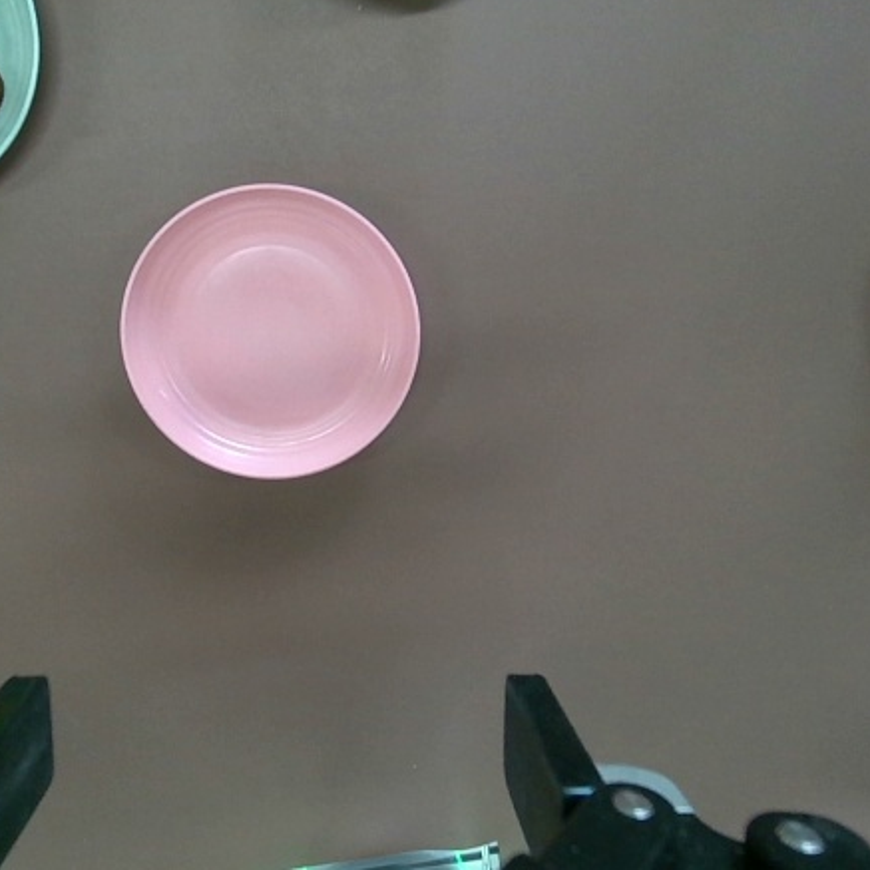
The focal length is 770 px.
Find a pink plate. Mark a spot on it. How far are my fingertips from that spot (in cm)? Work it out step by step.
Where the fingertips would meet: pixel (280, 692), depth ≈ 16.4 cm
Pink plate: pixel (271, 321), depth ≈ 53.2 cm
Forward = object depth - fingertip depth = 53.2 - 16.4 = 36.8 cm
Right of the fingertips ≈ -2.9 cm
Down from the fingertips ≈ -11.7 cm
Straight-line distance = sqrt(forward^2 + right^2 + down^2) = sqrt(36.8^2 + (-2.9)^2 + (-11.7)^2) = 38.7 cm
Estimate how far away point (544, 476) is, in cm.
56.8
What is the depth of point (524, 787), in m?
0.13
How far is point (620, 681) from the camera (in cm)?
61.4
